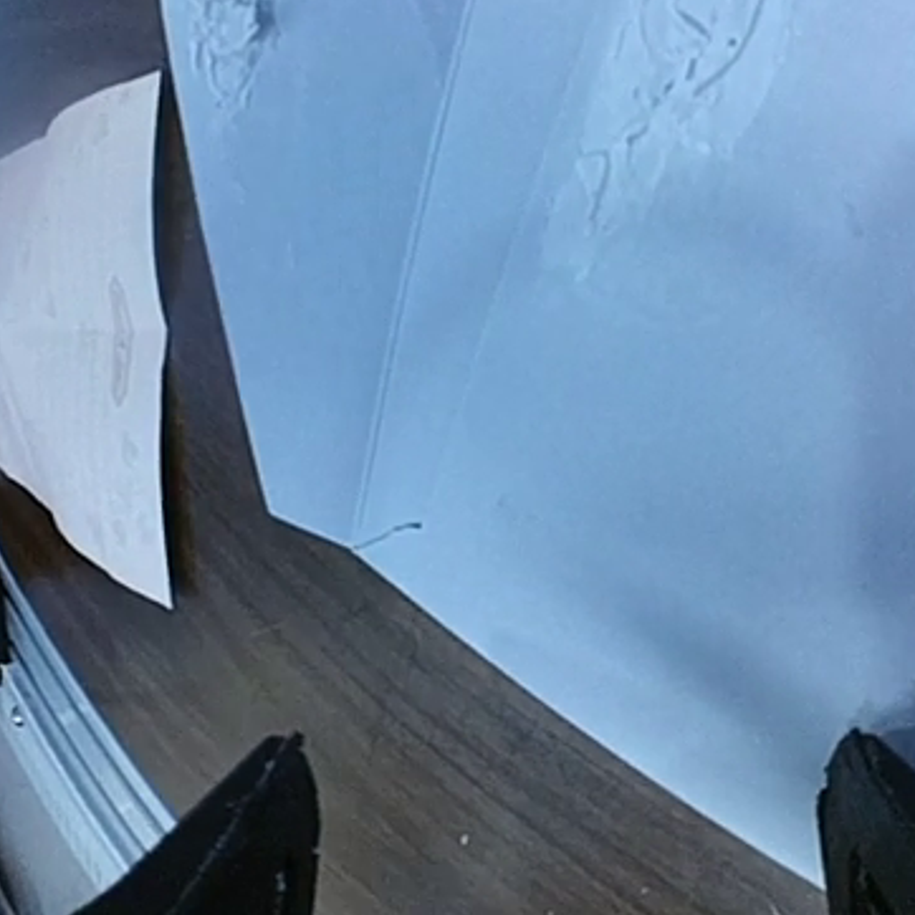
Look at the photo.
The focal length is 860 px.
The gap between the jaw tips and the pale sheet at pixel column 51, row 307 is about twenty-two centimetres.
